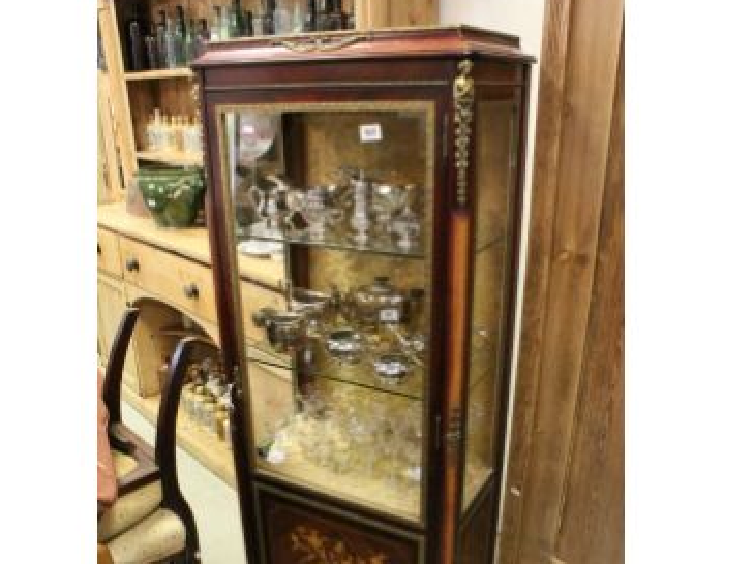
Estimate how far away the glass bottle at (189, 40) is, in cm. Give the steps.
Opposite edges: (193, 20), (186, 64)
Physical size ≈ 16.9 cm
Size in the image = sqrt((193 - 186)^2 + (64 - 20)^2) = 45 px
Focal length ≈ 650 px
Distance from the camera = focal length * physical size / size in the image = 650 * 16.9 / 45 = 244.1 cm
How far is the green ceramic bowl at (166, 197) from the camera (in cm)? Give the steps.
Opposite edges: (138, 188), (205, 188)
Physical size ≈ 25.5 cm
Size in the image = 205 - 138 = 67 px
Distance from the camera = focal length * physical size / size in the image = 650 * 25.5 / 67 = 247.4 cm
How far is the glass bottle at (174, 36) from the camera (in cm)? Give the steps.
Opposite edges: (176, 6), (176, 68)
Physical size ≈ 24.1 cm
Size in the image = 68 - 6 = 62 px
Distance from the camera = focal length * physical size / size in the image = 650 * 24.1 / 62 = 252.7 cm
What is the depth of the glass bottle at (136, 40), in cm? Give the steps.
Opposite edges: (135, 16), (137, 71)
Physical size ≈ 22.9 cm
Size in the image = sqrt((137 - 135)^2 + (71 - 16)^2) = 55 px
Distance from the camera = focal length * physical size / size in the image = 650 * 22.9 / 55 = 270.6 cm
